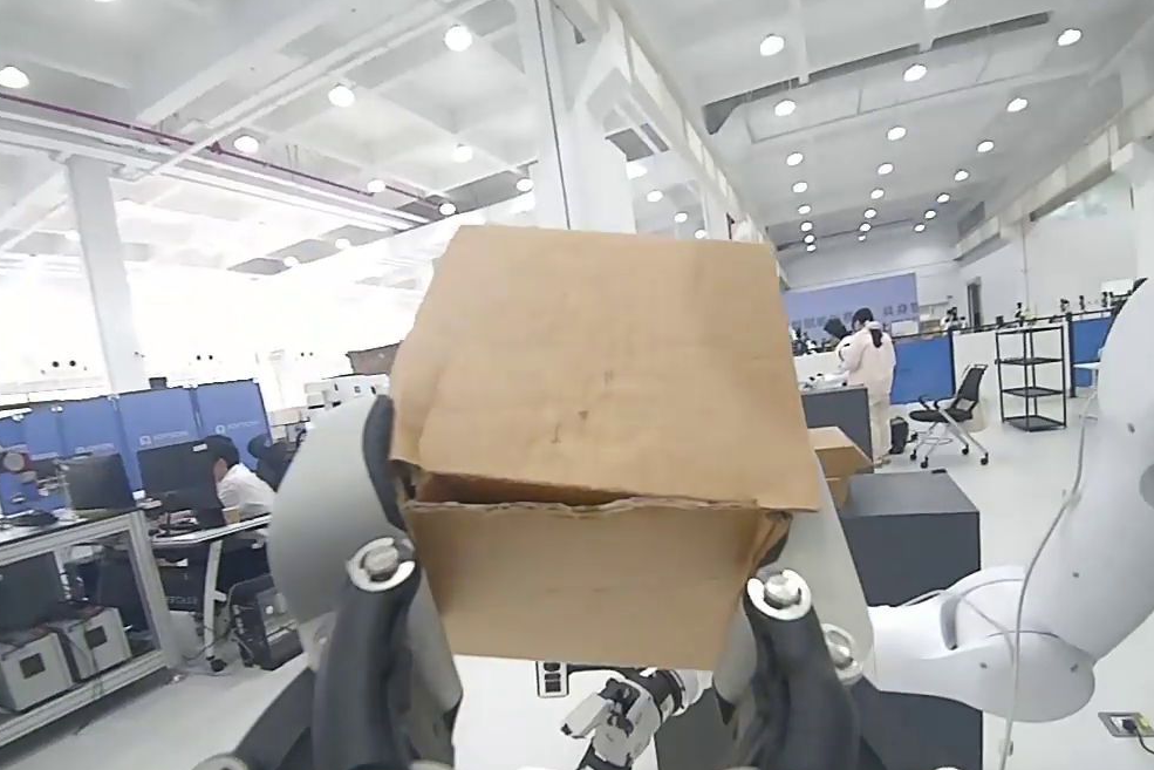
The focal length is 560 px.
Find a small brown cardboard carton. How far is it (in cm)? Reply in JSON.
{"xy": [603, 451], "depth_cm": 9.9}
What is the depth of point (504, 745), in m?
2.017
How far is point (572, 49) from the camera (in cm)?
436.0
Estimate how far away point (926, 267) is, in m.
6.879
